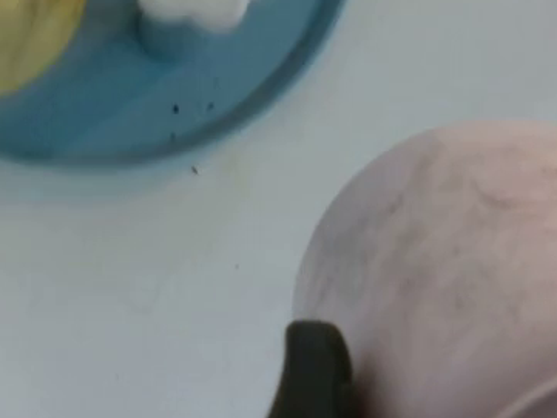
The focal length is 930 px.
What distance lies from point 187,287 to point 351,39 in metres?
0.103

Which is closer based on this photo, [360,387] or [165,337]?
[360,387]

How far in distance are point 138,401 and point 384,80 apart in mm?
139

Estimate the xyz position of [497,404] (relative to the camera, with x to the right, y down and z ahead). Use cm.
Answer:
(2.0, 1.8, 8.9)

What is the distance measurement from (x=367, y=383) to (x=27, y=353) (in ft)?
0.737

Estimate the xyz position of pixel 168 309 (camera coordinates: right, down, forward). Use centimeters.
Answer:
(-3.7, 3.4, 31.7)

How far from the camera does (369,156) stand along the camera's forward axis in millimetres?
327

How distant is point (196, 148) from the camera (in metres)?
0.316

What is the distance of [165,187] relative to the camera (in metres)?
0.315

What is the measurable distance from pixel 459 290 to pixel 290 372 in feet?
0.067

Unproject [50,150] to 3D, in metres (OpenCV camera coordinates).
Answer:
(-0.075, -0.019, 0.306)

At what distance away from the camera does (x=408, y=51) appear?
0.327m

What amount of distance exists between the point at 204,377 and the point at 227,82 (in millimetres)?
101

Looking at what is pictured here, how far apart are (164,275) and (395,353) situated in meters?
0.218

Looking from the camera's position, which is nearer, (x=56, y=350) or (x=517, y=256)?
(x=517, y=256)

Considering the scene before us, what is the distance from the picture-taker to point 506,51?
333mm

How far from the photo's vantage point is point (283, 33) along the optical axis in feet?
1.049

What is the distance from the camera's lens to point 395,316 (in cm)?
10.9

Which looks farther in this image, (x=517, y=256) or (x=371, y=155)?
(x=371, y=155)

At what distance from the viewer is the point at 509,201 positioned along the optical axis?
11.4 centimetres

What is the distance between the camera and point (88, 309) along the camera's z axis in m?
0.312
